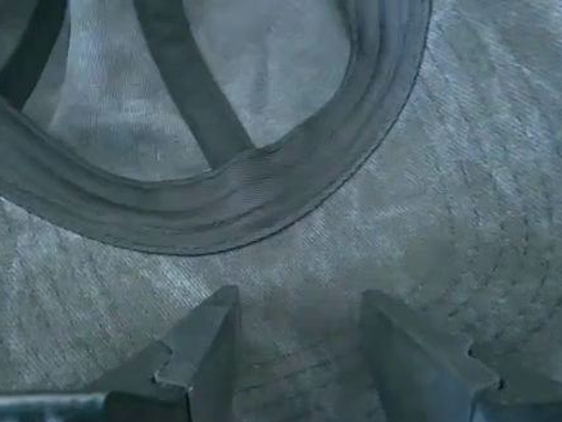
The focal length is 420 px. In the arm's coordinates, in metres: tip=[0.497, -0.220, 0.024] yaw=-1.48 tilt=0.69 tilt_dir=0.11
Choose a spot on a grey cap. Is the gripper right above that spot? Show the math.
Grey cap: at (276, 257)
Where the gripper would land: (304, 307)
Offset right in the image ≈ -0.008 m
Offset up in the image ≈ 0.012 m
Image right, in the arm's axes = (cos(yaw), sin(yaw)) = (cos(-1.48), sin(-1.48)) = (0.091, -0.996)
Image up, in the arm's axes = (-sin(yaw), cos(yaw)) = (0.996, 0.091)
Move = offset right × image right + offset up × image up = -0.008 × (0.091, -0.996) + 0.012 × (0.996, 0.091) = (0.011, 0.009) m
New position = tip + move = (0.497, -0.220) + (0.011, 0.009) = (0.508, -0.211) m
Length of the move = √(0.011² + 0.009²) = 0.014 m
Lined up (within 0.02 m)? 0.014 < 0.02, so yes
